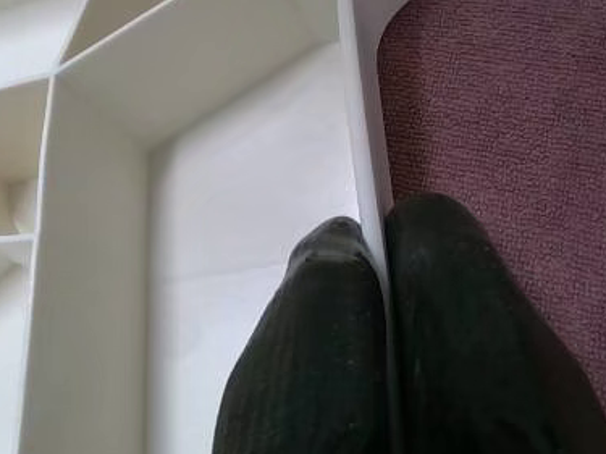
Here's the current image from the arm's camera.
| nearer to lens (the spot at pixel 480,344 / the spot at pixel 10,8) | The spot at pixel 480,344. |
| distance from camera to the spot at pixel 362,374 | 0.06 meters. |
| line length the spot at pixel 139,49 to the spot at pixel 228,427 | 0.09 meters. |
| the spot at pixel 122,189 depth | 0.14 meters. |
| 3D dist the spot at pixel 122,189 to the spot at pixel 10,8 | 0.09 meters. |
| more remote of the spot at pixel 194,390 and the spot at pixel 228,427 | The spot at pixel 194,390. |
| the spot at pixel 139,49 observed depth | 0.13 meters. |
